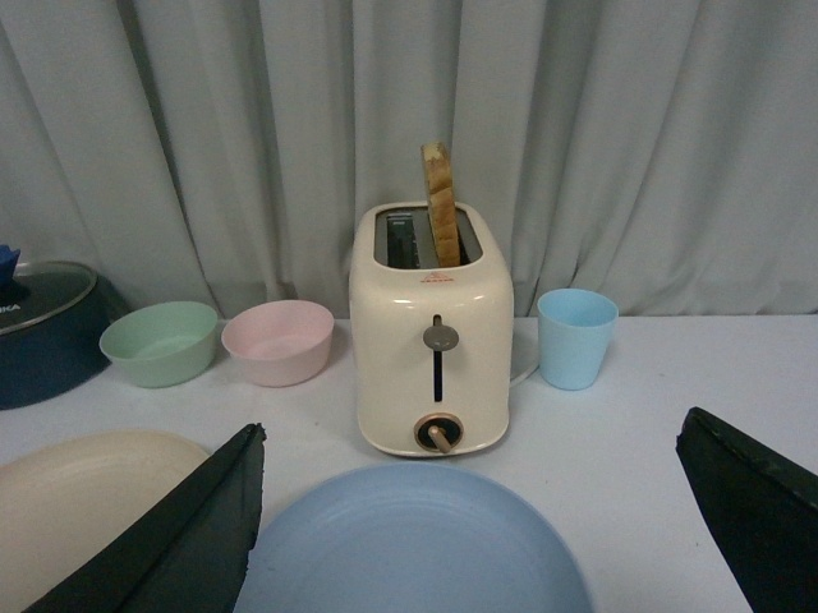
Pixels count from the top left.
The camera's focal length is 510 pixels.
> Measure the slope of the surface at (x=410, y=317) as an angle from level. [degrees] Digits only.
71
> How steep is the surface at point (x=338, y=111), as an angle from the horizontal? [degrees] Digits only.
89
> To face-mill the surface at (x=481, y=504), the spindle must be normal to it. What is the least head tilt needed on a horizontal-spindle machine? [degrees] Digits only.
48
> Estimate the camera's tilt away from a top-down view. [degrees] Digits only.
60
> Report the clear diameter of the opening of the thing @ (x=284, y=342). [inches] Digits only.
4
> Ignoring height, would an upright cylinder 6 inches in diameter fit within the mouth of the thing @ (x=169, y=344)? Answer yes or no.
No.
